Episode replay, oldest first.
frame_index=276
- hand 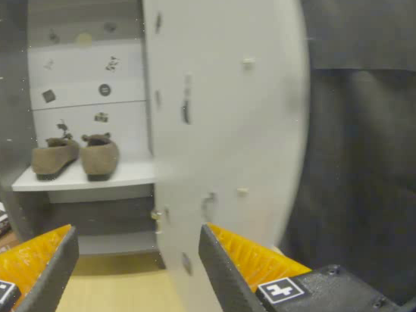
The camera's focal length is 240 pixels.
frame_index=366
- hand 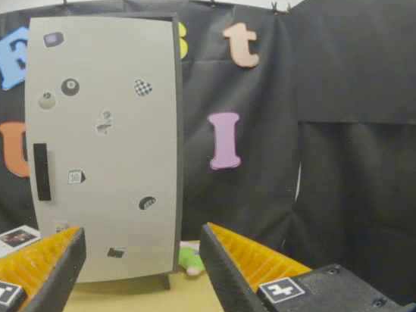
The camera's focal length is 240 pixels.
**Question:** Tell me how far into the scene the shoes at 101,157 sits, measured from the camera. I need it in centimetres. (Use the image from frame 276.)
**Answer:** around 48.7 centimeters

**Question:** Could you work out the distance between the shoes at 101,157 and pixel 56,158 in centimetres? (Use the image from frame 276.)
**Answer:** around 11.0 centimeters

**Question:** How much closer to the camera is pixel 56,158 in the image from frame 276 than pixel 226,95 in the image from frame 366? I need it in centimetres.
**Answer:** 64.8 centimeters

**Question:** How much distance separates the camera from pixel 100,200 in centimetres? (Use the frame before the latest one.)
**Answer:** around 74.3 centimeters

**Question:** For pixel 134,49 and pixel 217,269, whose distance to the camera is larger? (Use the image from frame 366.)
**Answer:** pixel 134,49

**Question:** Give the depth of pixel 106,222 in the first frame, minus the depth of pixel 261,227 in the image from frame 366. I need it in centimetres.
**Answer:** -62.1 centimeters

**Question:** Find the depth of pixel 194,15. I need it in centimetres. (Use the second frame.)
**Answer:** around 103.5 centimeters

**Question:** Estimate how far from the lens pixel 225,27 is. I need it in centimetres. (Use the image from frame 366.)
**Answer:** around 106.7 centimeters

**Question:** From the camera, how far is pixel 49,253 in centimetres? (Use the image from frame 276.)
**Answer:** around 10.0 centimeters

